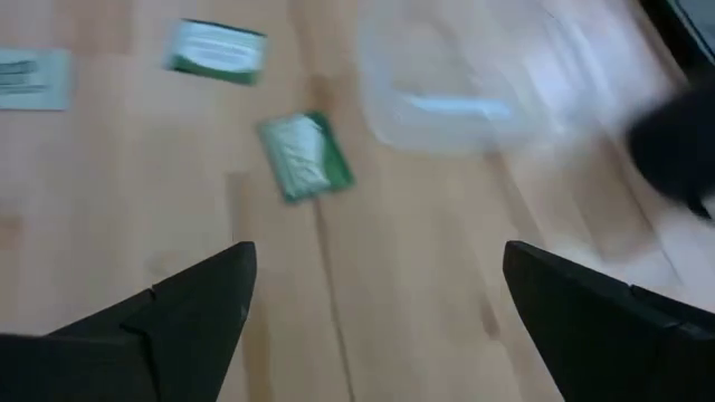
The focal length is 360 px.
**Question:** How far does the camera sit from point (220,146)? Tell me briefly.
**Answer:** In camera coordinates, point (220,146) has a depth of 19.8 cm.

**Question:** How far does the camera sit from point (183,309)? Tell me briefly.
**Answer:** In camera coordinates, point (183,309) has a depth of 6.8 cm.

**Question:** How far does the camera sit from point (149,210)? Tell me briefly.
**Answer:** In camera coordinates, point (149,210) has a depth of 17.7 cm.

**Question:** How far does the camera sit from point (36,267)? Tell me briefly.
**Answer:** In camera coordinates, point (36,267) has a depth of 15.7 cm.

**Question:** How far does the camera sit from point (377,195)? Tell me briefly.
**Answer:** In camera coordinates, point (377,195) has a depth of 20.9 cm.

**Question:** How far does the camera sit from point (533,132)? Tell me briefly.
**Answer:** In camera coordinates, point (533,132) has a depth of 25.7 cm.

